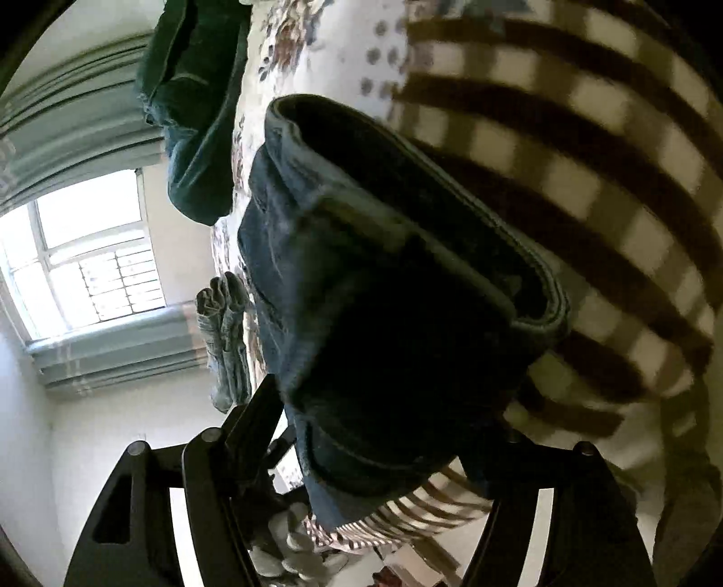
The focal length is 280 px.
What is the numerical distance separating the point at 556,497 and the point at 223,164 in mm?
813

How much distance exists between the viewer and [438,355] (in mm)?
63

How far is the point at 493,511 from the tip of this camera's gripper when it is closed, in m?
0.09

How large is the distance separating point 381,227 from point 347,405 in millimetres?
44

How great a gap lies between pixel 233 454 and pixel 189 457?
0.01m

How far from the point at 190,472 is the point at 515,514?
3.28 inches

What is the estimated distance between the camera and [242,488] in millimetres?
62

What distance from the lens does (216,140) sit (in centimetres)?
53.6

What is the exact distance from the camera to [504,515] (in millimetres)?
44

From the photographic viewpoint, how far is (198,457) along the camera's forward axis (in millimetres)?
60

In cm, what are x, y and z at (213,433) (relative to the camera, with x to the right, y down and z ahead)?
(-4.6, 4.0, 7.1)

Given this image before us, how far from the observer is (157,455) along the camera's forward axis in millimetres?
63

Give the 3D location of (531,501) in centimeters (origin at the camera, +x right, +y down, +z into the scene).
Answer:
(4.2, 4.8, 4.5)

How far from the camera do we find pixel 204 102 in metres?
0.50

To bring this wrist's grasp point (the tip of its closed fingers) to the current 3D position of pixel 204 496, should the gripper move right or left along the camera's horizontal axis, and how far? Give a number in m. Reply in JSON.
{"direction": "left", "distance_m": 0.040}

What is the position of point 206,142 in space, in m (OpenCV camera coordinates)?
(-0.395, -0.418, 0.536)

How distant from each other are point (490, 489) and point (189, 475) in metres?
0.08

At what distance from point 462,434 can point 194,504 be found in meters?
0.07

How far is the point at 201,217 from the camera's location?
0.73 metres

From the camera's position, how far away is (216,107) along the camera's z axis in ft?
1.70
